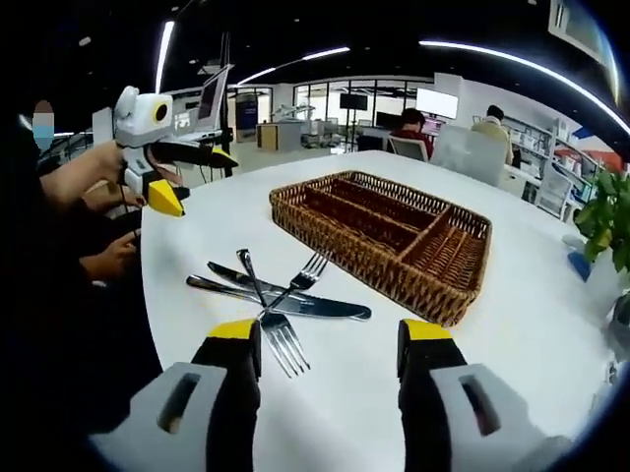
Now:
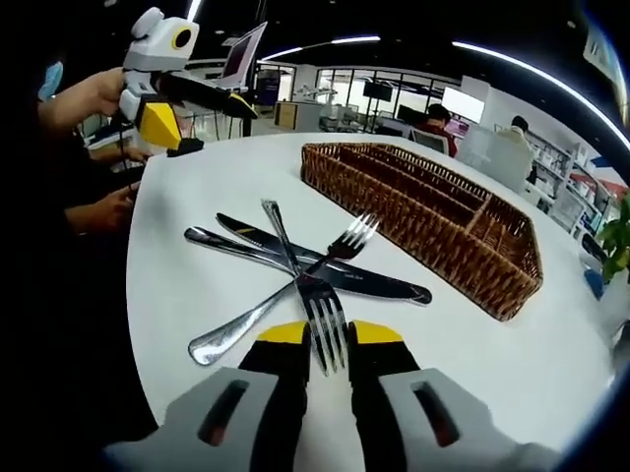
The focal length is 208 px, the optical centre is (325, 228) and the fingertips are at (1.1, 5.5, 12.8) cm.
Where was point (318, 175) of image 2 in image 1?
[284, 218]
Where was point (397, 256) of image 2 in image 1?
[346, 280]
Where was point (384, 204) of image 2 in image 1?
[333, 241]
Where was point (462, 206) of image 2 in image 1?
[406, 229]
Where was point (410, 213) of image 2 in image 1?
[352, 248]
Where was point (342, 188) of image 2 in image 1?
[302, 228]
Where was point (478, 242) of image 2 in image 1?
[407, 267]
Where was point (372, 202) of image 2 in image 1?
[324, 239]
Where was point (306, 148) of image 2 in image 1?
[272, 195]
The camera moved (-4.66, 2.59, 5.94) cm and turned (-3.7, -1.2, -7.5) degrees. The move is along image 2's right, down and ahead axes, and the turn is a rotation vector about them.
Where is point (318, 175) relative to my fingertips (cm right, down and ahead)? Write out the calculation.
Same point in image 1: (284, 218)
Lens distortion: small
Without the rotation = (284, 218) rotated by (3.7, 1.2, 7.5) degrees = (291, 200)
Shift in x = 291 − 318 = -27 px
Pixels from centre = 291 − 325 = -34 px
Depth = (focal length × move right − pixels from centre × move ahead) / shift = (208 × (-4.66) − (-34) × 5.94) / (-27) = (-969.28 − (-201.96)) / (-27) = -767.32 / (-27) = 28.4 cm
Right of the camera ≈ -1.0 cm
Down from the camera ≈ -7.4 cm
From the fingertips = (right, down, depth) − fingertips = (-1.0, -7.4, 28.4) − (1.1, 5.5, 12.8) = (-2.1, -12.9, 15.6) cm
Between the fingers? no
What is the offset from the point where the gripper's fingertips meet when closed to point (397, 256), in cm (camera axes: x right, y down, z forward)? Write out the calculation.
Same point in image 1: (346, 280)
Lens distortion: small
Without the rotation = (346, 280) rotated by (3.7, 1.2, 7.5) degrees = (344, 269)
Shift in x = 344 − 397 = -53 px
Pixels from centre = 344 − 325 = 19 px
Depth = (focal length × move right − pixels from centre × move ahead) / shift = (208 × (-4.66) − 19 × 5.94) / (-53) = (-969.28 − 112.86) / (-53) = -1082.14 / (-53) = 20.4 cm
Right of the camera ≈ 7.3 cm
Down from the camera ≈ 2.9 cm
From the fingertips = (right, down, depth) − fingertips = (7.3, 2.9, 20.4) − (1.1, 5.5, 12.8) = (6.2, -2.6, 7.6) cm
Between the fingers? no
